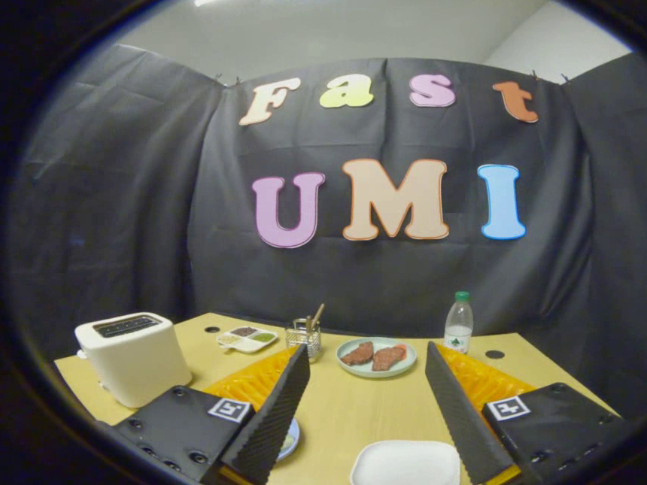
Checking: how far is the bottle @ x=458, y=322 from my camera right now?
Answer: Roughly 45.8 cm.
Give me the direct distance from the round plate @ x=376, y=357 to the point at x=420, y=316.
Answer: Roughly 33.4 cm.
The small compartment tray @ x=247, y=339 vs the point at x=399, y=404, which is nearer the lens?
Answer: The point at x=399, y=404.
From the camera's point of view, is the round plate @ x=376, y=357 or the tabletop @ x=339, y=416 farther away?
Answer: The round plate.
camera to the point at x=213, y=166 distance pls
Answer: Roughly 109.8 cm.
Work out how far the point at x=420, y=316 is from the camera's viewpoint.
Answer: Roughly 81.5 cm.
